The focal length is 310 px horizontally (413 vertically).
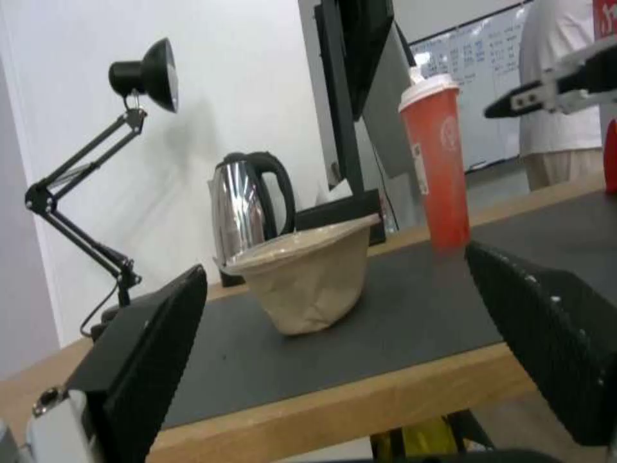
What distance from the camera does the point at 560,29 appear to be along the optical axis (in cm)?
111.5

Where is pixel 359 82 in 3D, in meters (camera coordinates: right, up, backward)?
(0.184, 0.412, -1.125)

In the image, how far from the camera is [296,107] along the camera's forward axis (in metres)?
0.849

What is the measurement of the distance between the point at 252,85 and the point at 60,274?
27.79 inches

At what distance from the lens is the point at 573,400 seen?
0.234 ft

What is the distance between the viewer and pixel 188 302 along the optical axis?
10.5 centimetres

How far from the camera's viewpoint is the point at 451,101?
0.443m

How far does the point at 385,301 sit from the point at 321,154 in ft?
1.863

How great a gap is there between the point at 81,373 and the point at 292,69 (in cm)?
84.8

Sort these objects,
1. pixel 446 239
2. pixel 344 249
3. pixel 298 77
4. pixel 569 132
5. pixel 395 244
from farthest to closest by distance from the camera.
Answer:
1. pixel 569 132
2. pixel 298 77
3. pixel 395 244
4. pixel 446 239
5. pixel 344 249

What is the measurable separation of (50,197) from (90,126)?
29.1 cm

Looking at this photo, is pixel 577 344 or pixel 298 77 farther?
pixel 298 77

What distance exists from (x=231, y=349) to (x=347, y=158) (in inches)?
29.04

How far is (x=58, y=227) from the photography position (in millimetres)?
669

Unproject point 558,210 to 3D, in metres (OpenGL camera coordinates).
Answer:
(0.410, 0.030, -0.508)

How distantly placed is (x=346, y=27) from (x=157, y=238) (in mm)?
763

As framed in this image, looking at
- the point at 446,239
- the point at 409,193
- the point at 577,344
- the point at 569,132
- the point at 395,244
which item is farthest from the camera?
the point at 409,193

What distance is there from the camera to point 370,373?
0.671 feet

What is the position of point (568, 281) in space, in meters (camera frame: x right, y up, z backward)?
(0.069, -0.009, -0.083)

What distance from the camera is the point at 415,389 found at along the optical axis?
0.187 meters

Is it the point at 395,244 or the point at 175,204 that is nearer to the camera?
the point at 395,244

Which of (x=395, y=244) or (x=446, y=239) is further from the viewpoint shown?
(x=395, y=244)

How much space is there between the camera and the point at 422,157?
1.520 feet
